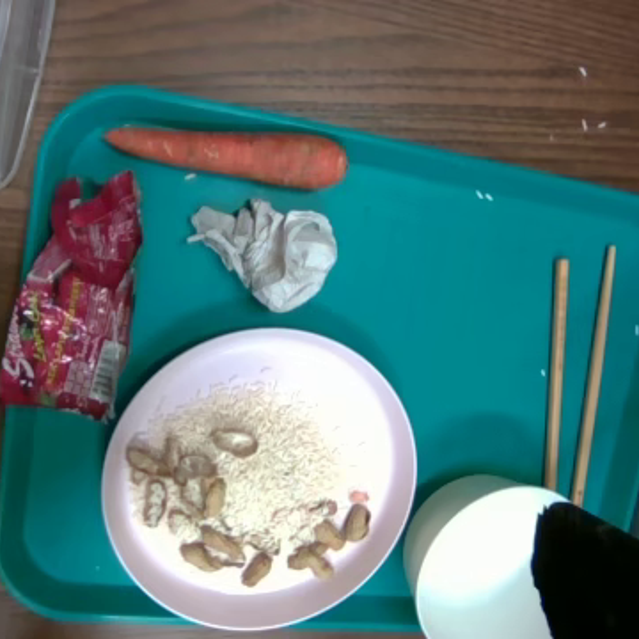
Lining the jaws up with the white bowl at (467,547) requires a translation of 139 mm right and 236 mm down.
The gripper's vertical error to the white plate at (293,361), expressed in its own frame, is 99 mm down.
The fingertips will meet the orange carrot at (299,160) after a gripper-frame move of 20 mm right, 14 mm up and 241 mm forward.
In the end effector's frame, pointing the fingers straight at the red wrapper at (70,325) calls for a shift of 100 mm left and 63 mm down.
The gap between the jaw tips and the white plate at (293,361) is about 245 mm.
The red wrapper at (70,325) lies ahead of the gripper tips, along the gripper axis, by 198 mm.
